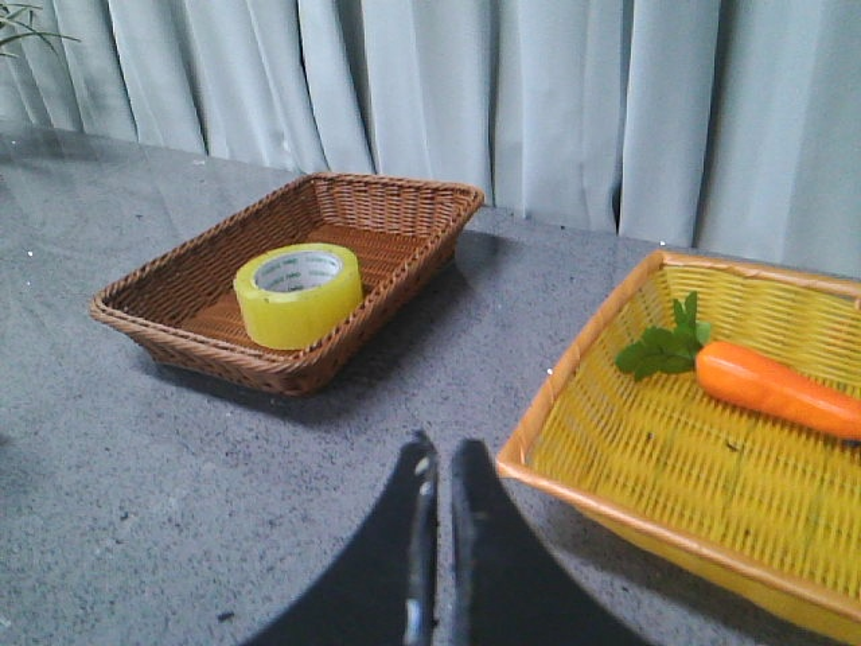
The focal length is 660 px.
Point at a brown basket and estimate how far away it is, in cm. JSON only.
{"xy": [401, 225], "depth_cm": 74.9}
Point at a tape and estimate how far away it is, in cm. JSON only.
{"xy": [283, 308], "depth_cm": 55.0}
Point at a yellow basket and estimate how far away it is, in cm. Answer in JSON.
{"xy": [745, 497], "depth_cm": 40.3}
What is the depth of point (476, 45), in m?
0.724
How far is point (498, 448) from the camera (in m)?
0.468
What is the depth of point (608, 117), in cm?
65.9
